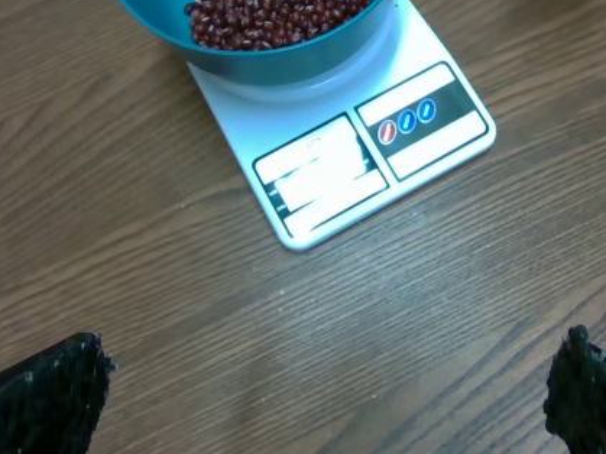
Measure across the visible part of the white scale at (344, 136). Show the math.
Real size ≈ 15.1 cm
Edge pixels: (238, 162), (447, 52)
Size in the image = √((447 − 238)² + (162 − 52)²) = 236 px
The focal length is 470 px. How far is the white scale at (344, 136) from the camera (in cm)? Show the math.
Depth = focal length × real size / size in the image = 470 × 15.1 / 236 = 30.1 cm
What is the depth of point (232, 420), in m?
0.268
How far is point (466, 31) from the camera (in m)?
0.333
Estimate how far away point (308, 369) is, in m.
0.273
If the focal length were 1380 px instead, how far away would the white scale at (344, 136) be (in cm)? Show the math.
Depth = focal length × real size / size in the image = 1380 × 15.1 / 236 = 88.3 cm
